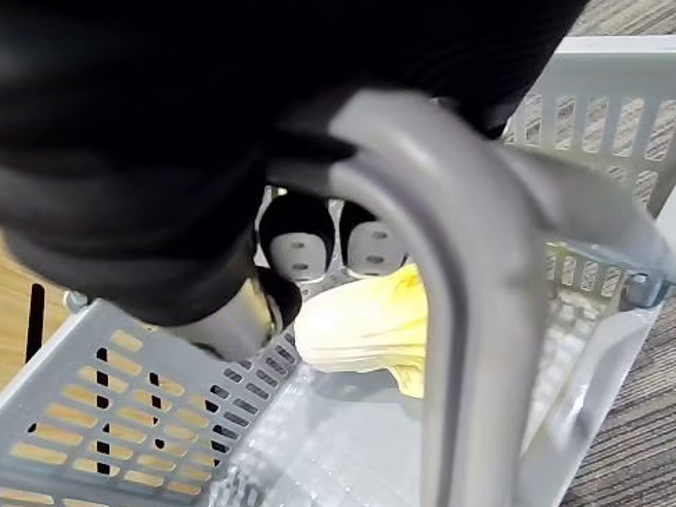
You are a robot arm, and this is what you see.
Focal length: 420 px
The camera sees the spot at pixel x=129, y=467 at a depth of 29.7 cm.
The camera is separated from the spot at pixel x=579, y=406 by 16.5 cm.
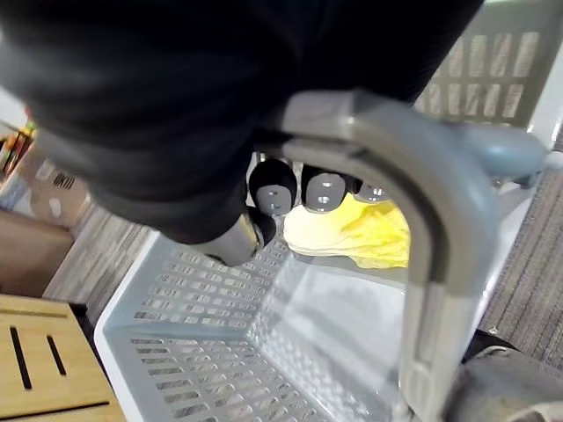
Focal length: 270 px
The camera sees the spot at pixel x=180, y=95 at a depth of 4.7 cm.
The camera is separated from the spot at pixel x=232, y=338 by 38.3 cm.
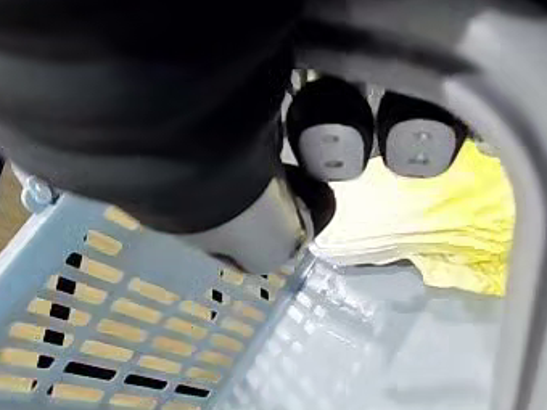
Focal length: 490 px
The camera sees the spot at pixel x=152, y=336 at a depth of 33.9 cm.
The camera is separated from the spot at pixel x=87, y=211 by 28.0 cm.
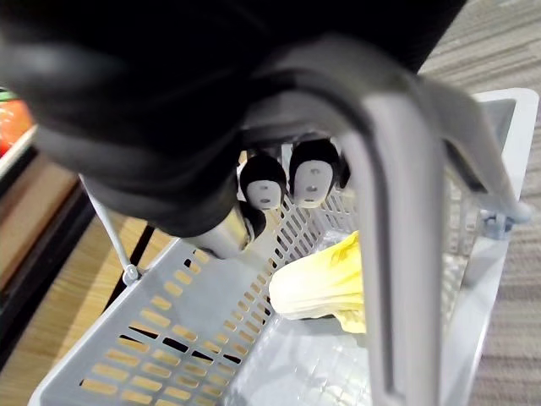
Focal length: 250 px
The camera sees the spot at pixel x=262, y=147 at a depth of 7.3 cm.
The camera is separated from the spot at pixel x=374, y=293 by 6.2 cm.
